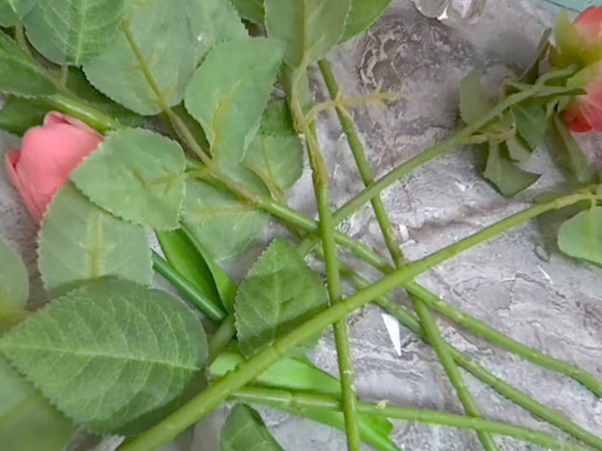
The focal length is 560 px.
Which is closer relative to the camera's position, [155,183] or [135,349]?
[135,349]

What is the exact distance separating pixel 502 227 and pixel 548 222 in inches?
3.32

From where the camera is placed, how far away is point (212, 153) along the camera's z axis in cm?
19.2

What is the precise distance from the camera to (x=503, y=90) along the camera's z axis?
1.198ft

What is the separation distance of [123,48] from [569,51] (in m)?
0.296

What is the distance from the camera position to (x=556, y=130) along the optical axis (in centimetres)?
39.3

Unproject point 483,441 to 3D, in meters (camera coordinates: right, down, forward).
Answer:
(0.075, 0.085, 0.232)

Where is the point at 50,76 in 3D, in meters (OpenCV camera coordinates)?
(-0.082, -0.045, 0.181)

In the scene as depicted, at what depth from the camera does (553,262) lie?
1.088ft

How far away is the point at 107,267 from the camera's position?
0.507ft

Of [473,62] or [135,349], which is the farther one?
[473,62]

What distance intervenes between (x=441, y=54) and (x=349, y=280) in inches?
6.93

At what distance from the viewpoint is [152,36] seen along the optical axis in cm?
19.1

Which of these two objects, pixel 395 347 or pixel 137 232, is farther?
pixel 395 347

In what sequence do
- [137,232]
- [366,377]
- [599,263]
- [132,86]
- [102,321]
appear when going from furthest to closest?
[599,263], [366,377], [132,86], [137,232], [102,321]

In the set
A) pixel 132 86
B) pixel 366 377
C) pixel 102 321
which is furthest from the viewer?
pixel 366 377

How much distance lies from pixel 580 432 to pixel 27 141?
273 mm

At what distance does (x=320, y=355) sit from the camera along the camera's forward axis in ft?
0.714

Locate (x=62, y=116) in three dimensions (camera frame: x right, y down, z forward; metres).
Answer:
(-0.077, -0.032, 0.178)

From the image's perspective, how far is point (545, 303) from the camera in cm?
31.1

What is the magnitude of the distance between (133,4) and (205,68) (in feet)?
0.098

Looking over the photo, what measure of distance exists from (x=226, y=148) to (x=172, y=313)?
64 millimetres

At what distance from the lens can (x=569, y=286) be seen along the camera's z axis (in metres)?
0.331
